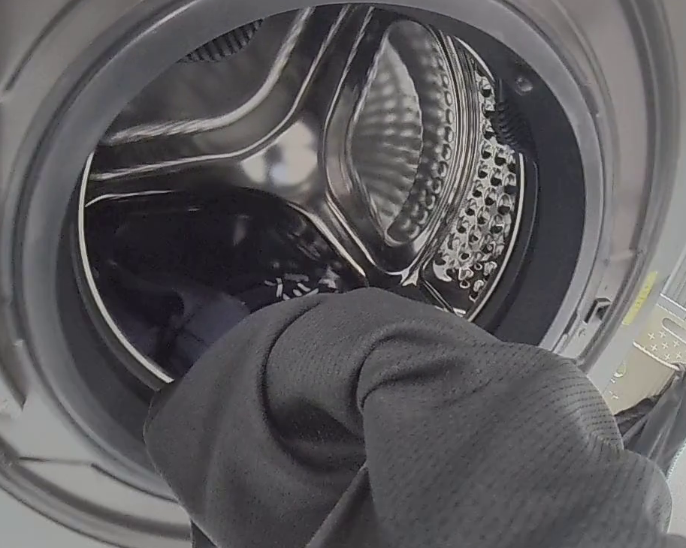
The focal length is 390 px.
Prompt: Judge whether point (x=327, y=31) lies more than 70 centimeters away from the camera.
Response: nope

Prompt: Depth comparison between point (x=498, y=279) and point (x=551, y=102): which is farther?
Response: point (x=498, y=279)

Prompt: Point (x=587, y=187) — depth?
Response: 20 centimeters

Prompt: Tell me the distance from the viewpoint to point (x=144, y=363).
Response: 26 centimeters

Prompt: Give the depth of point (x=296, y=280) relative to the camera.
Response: 55 centimeters

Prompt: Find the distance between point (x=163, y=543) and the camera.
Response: 24 centimeters

